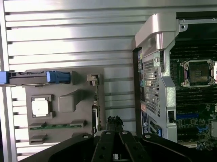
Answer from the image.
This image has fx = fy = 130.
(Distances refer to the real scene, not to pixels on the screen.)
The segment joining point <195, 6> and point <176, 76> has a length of twenty-one centimetres.
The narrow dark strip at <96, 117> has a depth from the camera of thirty centimetres.
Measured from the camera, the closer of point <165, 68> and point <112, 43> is point <165, 68>.
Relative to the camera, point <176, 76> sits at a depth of thirty-six centimetres.
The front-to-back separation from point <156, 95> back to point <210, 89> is eleven centimetres.
